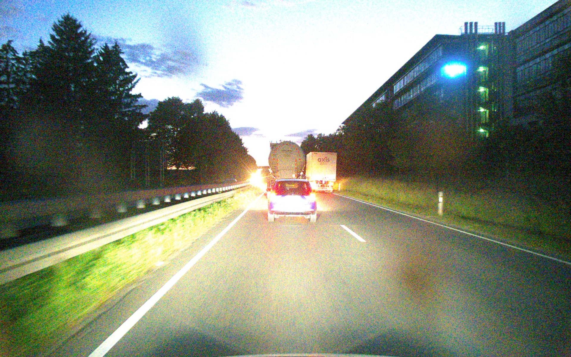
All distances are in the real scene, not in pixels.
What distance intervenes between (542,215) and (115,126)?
6192 centimetres

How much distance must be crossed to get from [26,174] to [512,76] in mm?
54394

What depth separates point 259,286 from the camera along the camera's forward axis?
6728mm

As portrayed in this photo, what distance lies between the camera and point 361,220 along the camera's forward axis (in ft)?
57.1

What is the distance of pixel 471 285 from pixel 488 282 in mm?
386

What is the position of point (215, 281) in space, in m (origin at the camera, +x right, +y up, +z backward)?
(-1.08, -1.47, -7.01)

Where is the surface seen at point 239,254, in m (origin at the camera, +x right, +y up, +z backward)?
(-0.99, -1.47, -9.44)

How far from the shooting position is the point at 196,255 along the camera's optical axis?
30.1 feet

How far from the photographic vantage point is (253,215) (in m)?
18.9

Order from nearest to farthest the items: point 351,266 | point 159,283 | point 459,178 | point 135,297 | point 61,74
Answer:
1. point 135,297
2. point 159,283
3. point 351,266
4. point 459,178
5. point 61,74

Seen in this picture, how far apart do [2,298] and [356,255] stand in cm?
627

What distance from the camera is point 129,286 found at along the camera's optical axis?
645 cm

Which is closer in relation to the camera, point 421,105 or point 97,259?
point 97,259

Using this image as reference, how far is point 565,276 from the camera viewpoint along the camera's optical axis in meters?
7.80

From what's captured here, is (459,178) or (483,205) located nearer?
(483,205)

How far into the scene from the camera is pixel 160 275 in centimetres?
729

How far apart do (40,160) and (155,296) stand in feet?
175

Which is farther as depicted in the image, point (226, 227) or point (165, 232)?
point (226, 227)

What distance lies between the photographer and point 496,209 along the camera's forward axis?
61.3ft

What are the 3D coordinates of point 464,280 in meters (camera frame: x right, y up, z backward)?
(2.65, -1.53, -7.30)

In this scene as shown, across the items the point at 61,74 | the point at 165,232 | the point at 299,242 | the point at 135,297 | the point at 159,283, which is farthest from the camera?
the point at 61,74

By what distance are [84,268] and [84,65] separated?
2102 inches

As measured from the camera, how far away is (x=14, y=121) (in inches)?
2046
